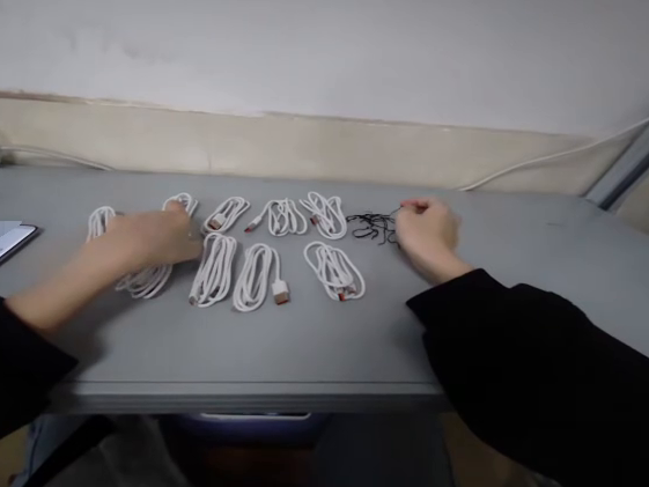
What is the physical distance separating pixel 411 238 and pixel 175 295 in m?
0.229

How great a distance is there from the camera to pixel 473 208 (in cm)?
58.9

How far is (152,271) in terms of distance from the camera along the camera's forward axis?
32.0 cm

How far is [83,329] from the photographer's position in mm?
245

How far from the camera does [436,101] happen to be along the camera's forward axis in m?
0.500

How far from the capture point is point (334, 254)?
38.8 centimetres

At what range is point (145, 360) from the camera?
0.264 m

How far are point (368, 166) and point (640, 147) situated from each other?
15.84 inches

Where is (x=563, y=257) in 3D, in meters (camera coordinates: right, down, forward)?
(0.279, 0.017, 0.466)

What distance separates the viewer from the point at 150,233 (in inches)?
10.78

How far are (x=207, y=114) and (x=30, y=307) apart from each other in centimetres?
38.6

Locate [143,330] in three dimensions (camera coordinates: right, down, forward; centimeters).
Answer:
(-14.2, 8.8, 28.5)

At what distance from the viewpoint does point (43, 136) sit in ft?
1.474

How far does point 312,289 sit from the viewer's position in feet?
1.154

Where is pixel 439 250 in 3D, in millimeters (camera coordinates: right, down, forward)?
(105, 6, 355)
